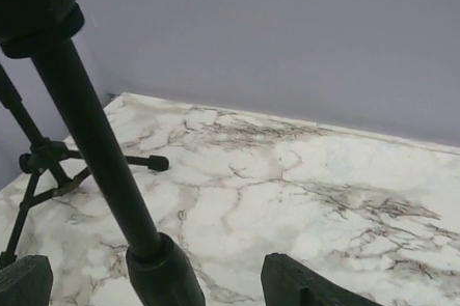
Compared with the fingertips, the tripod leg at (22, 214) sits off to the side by 14.0 centimetres left.
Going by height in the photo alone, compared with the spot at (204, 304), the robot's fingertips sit higher.
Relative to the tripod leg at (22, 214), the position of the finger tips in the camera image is lower.
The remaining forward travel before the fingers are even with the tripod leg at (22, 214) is 17.6 centimetres.
